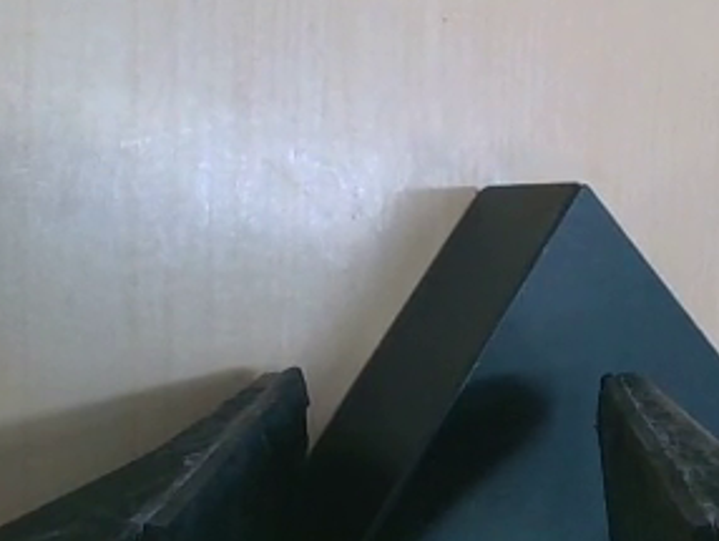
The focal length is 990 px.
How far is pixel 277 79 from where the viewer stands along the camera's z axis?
0.152m

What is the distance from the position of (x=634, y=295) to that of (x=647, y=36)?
0.066 m

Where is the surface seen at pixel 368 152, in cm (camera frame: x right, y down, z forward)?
(0.2, -1.9, 16.1)

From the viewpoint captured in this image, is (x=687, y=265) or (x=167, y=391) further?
(x=687, y=265)

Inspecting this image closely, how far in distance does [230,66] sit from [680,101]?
0.104m

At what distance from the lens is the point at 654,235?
0.202 meters

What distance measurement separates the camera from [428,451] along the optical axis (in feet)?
0.451

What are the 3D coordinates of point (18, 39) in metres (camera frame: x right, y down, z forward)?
(-0.043, -0.029, 0.132)

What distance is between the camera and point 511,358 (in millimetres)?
145

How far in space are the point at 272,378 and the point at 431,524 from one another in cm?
3.0

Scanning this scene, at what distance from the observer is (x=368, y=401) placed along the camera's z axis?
15.4 centimetres

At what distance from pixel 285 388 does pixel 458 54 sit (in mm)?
69

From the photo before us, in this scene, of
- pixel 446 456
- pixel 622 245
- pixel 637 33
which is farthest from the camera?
pixel 637 33

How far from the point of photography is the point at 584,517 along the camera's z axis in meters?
0.156

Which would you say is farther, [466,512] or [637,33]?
[637,33]

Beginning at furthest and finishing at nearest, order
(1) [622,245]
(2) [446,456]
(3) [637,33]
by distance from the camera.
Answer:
(3) [637,33], (1) [622,245], (2) [446,456]

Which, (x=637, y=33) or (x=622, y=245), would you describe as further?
(x=637, y=33)

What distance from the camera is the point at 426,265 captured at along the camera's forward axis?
0.553 ft

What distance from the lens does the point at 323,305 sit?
158 millimetres

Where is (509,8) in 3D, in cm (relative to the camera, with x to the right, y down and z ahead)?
(2.7, -4.7, 17.7)

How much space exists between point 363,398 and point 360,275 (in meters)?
0.020

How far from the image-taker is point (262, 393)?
0.134 metres
